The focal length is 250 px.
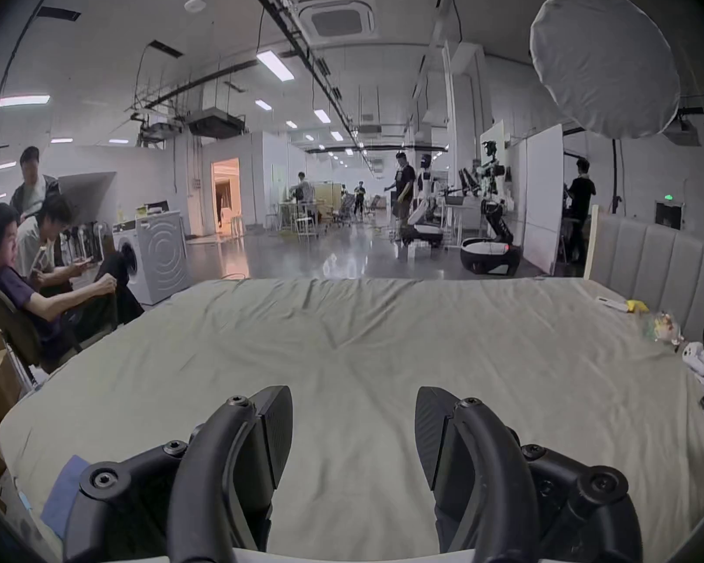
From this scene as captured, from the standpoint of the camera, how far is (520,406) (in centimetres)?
33.2

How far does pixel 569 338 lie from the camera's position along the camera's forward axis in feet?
1.614

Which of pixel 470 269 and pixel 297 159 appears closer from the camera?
pixel 470 269

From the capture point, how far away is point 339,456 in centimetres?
28.7

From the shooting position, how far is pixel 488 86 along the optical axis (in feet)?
14.014

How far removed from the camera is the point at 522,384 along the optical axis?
1.260ft

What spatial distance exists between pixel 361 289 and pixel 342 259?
8.881 ft

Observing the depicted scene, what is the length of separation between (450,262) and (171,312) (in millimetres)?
3119

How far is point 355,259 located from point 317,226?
2.970 meters

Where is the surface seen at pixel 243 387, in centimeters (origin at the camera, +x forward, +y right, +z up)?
(41.9, -20.8, -20.2)

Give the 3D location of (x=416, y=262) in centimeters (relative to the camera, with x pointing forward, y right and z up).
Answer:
(325.9, 86.1, 26.1)

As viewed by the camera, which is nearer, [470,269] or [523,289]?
[523,289]

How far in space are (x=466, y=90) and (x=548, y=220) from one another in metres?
4.466

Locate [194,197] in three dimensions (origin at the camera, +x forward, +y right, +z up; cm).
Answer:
(606.3, -460.3, 244.6)

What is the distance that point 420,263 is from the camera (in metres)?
3.195

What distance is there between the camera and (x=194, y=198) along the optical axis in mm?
6064

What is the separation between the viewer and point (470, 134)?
15.710ft

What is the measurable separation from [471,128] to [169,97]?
7069 mm

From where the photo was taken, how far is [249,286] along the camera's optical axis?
98.6 centimetres

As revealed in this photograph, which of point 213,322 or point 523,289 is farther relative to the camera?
point 523,289

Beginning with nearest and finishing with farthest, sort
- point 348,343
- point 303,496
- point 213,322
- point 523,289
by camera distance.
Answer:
1. point 303,496
2. point 348,343
3. point 213,322
4. point 523,289

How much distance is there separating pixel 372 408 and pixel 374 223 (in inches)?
248.70

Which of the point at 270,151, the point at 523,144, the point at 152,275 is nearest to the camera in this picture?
the point at 152,275
